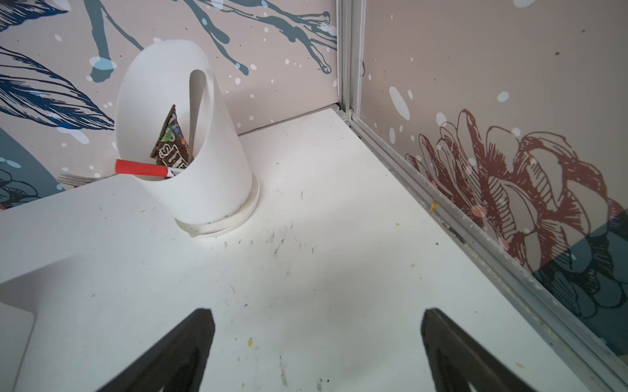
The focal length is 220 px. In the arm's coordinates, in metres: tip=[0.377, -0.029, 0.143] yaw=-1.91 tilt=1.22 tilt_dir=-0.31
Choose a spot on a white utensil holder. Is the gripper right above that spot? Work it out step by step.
White utensil holder: at (203, 169)
Going straight down, the gripper lands at: (324, 369)
Error right in the image ≈ -0.116 m
Error up in the image ≈ 0.139 m
Image right, in the arm's axes = (cos(yaw), sin(yaw)) = (cos(-1.91), sin(-1.91)) = (-0.333, -0.943)
Image up, in the arm's axes = (-sin(yaw), cos(yaw)) = (0.943, -0.333)
Move = error right × image right + error up × image up = -0.116 × (-0.333, -0.943) + 0.139 × (0.943, -0.333) = (0.170, 0.063) m
New position = tip + move = (0.377, -0.029) + (0.170, 0.063) = (0.547, 0.034) m
Length of the move = √(0.170² + 0.063²) = 0.181 m
Lined up (within 0.02 m)? 0.181 ≥ 0.02, so no
